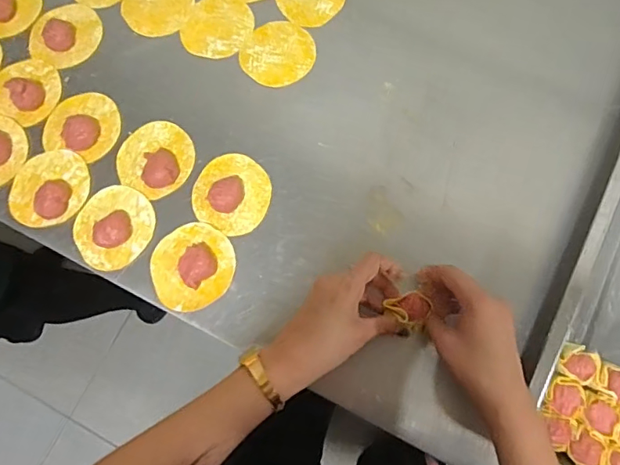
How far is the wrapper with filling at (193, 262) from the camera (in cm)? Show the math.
Opposite edges: (193, 222), (192, 312)
Physical size ≈ 9.0 cm
Size in pixels = √((193 − 192)² + (312 − 222)²) = 90 px
Focal length ≈ 490 px
Depth = focal length × physical size ÷ size in pixels = 490 × 9.0 ÷ 90 = 49.0 cm
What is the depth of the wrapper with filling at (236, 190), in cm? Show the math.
Opposite edges: (232, 153), (231, 237)
Physical size ≈ 8.7 cm
Size in pixels = √((232 − 231)² + (237 − 153)²) = 84 px
Depth = focal length × physical size ÷ size in pixels = 490 × 8.7 ÷ 84 = 50.8 cm
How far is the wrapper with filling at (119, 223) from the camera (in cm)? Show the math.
Opposite edges: (114, 185), (114, 272)
Physical size ≈ 8.9 cm
Size in pixels = 272 − 185 = 87 px
Depth = focal length × physical size ÷ size in pixels = 490 × 8.9 ÷ 87 = 50.1 cm
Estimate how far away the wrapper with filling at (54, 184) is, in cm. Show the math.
Opposite edges: (9, 191), (90, 191)
Physical size ≈ 8.5 cm
Size in pixels = 90 − 9 = 81 px
Depth = focal length × physical size ÷ size in pixels = 490 × 8.5 ÷ 81 = 51.4 cm
